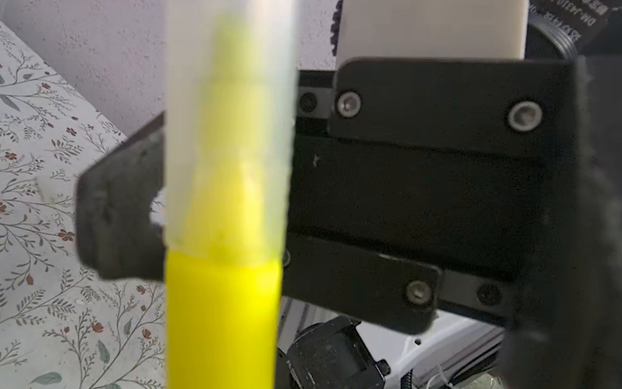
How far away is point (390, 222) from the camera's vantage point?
0.128 m

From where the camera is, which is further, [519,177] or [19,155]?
[19,155]

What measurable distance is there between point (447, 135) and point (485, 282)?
3.7 cm

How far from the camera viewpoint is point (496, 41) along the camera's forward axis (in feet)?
0.419

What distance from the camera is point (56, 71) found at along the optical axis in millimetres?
723

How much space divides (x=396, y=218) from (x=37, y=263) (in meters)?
0.402

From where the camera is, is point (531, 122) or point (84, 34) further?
point (84, 34)

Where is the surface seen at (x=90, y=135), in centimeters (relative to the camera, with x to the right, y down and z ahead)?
(-34.2, -8.7, 59.8)

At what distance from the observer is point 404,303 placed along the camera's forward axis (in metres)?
0.126

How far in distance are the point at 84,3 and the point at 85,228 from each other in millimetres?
785

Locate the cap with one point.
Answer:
(235, 71)

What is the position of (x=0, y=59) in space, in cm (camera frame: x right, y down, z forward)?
(-47.6, -19.7, 57.1)

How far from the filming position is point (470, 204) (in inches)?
4.78

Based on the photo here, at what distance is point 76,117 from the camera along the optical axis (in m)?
0.607

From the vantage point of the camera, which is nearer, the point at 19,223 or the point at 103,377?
the point at 103,377

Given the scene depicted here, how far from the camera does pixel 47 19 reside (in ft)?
2.291

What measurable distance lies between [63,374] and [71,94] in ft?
1.566

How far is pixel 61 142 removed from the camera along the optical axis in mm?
541
